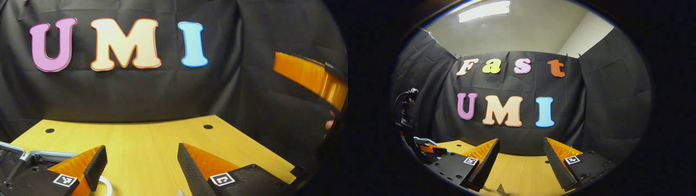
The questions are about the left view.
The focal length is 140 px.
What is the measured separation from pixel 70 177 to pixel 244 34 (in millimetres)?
1045

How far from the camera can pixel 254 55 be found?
0.759 metres

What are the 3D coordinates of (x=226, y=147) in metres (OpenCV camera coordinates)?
(0.237, 0.239, 0.538)

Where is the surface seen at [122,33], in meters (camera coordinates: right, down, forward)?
(-0.229, -0.341, 0.549)

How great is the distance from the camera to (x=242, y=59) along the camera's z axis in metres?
0.815

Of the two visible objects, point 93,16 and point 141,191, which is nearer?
point 141,191

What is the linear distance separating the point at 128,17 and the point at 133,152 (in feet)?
2.247

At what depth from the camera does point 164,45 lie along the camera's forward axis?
0.642m

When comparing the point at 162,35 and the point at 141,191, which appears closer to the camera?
the point at 141,191

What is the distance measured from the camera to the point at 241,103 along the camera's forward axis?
825 mm

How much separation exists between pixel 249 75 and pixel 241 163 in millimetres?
601

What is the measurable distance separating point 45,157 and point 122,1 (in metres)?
0.827

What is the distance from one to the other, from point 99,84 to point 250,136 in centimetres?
99.5

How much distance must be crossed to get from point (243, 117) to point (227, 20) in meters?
0.703

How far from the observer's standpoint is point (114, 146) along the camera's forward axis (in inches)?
19.28

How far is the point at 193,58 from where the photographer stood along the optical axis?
0.716 m

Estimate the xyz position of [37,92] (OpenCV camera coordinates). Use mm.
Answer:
(-734, -14, 489)

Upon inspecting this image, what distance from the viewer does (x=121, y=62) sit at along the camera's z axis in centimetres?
59.8

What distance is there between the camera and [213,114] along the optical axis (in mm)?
885

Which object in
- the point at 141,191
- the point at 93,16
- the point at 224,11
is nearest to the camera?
the point at 141,191

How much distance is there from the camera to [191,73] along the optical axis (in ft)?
2.407

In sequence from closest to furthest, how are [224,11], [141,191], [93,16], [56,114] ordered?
[141,191] → [93,16] → [56,114] → [224,11]

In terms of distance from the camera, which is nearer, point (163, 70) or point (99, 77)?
point (99, 77)
